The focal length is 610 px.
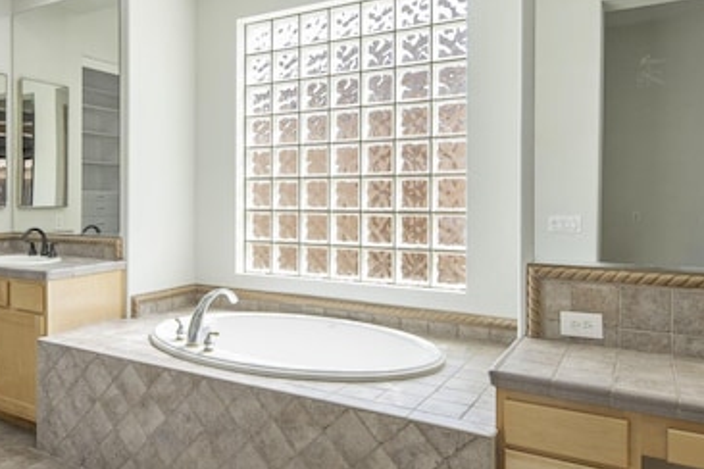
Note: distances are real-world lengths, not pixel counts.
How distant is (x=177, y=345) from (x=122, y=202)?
1115mm

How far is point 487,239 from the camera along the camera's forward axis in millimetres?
3079

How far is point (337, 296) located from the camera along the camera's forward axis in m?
3.43

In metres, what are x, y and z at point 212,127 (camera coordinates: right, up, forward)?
(-0.88, 0.67, 3.76)

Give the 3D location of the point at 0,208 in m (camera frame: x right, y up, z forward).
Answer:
(-2.25, 0.17, 3.64)

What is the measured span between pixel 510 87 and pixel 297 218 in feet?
4.42

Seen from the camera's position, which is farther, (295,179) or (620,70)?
(295,179)

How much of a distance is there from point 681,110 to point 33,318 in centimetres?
294

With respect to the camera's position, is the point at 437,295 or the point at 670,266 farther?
the point at 437,295

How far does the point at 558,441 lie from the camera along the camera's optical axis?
1869mm

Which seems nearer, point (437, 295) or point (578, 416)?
point (578, 416)

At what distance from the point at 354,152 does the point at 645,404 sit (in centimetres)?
205

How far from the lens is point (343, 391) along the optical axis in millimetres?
2192

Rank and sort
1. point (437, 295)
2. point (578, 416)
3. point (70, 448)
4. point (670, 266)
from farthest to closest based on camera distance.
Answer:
point (437, 295) > point (70, 448) > point (670, 266) > point (578, 416)

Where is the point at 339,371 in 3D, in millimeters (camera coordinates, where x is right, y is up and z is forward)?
(-58, -516, 2326)

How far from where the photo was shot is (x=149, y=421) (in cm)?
245

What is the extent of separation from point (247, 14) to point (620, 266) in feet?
8.15

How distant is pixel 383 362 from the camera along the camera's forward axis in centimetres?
296

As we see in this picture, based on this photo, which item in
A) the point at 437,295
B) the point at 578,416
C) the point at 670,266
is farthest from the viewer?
the point at 437,295

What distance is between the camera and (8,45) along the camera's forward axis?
3698mm

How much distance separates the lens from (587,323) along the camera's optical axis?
7.63ft

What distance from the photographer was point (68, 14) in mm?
3525

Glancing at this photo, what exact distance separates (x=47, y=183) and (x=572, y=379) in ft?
10.3
